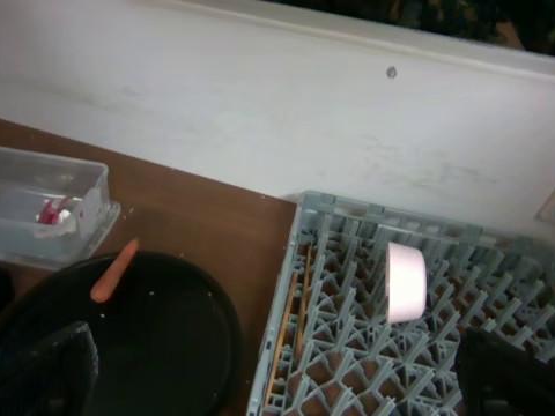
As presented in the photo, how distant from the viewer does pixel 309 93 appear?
70.4 centimetres

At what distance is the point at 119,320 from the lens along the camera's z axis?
1.914ft

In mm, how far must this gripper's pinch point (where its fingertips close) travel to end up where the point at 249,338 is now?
532

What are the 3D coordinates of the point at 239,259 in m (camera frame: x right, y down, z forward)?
(-0.073, 0.099, 0.721)

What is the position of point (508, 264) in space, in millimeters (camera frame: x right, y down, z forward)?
(451, 110, 738)

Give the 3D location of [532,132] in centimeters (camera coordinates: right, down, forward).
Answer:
(42.8, -12.7, 63.2)

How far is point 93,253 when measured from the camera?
681 millimetres

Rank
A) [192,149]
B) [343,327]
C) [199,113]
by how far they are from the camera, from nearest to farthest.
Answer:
[343,327]
[199,113]
[192,149]

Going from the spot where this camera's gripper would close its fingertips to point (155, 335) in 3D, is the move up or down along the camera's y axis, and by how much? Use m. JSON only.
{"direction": "down", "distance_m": 0.162}

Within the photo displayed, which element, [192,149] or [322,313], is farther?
[192,149]

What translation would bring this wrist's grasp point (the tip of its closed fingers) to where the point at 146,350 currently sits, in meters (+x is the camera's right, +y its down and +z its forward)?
(-0.194, 0.178, 0.459)

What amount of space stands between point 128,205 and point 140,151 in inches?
7.08

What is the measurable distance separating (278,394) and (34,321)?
1.262ft

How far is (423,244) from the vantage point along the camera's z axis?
748mm

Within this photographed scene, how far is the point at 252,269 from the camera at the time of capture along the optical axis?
0.704 metres

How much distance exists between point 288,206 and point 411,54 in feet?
1.306

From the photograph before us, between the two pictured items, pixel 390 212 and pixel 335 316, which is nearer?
pixel 335 316

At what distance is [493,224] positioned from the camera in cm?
75.4

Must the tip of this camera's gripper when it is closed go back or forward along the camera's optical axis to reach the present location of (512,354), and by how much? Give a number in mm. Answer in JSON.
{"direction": "back", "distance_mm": 18}

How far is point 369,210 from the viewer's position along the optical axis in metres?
0.738

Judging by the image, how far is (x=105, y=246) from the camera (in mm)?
701

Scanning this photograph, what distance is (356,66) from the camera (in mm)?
651

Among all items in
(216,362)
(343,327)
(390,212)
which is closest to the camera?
(216,362)

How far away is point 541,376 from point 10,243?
74.2cm

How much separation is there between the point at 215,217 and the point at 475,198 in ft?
1.714

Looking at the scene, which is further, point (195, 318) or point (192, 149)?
point (192, 149)

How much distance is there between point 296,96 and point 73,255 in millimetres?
498
